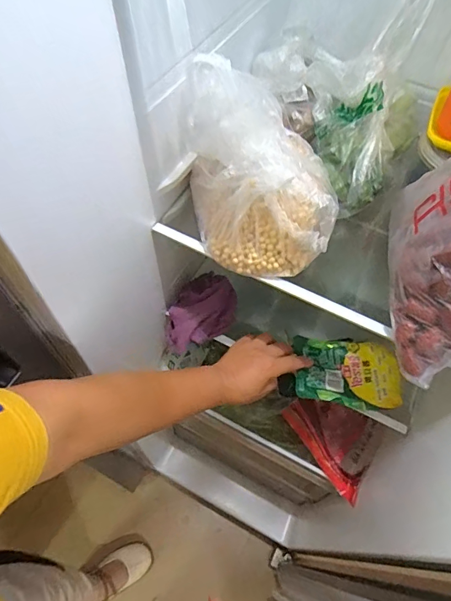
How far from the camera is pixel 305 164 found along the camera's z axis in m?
0.437

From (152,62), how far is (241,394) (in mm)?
386

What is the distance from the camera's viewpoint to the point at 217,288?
634 mm

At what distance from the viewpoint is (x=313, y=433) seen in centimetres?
75.7

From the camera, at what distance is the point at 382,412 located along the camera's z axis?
0.596 metres

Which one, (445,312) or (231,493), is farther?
(231,493)

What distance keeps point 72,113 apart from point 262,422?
0.641 meters

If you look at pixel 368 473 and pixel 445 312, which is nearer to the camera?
pixel 445 312

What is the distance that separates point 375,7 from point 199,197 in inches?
14.17

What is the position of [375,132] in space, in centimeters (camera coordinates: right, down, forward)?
(17.7, -19.8, 47.8)

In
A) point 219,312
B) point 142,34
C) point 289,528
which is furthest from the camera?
point 289,528

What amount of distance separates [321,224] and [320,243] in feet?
0.072

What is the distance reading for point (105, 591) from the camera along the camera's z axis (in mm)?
1050

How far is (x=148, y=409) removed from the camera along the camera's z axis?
17.26 inches

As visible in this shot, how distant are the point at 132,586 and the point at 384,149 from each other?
1.225 meters

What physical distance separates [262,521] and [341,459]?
0.504m

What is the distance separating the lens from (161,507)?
1186 mm

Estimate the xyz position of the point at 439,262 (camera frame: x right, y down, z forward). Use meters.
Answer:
(0.186, -0.033, 0.353)

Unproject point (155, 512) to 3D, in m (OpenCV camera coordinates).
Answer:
(-0.203, 0.618, 1.181)

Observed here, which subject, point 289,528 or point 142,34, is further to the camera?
point 289,528

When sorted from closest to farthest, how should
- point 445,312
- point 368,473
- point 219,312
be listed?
point 445,312 → point 219,312 → point 368,473

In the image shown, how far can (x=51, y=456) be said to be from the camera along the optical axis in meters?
0.363

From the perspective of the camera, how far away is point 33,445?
316 mm
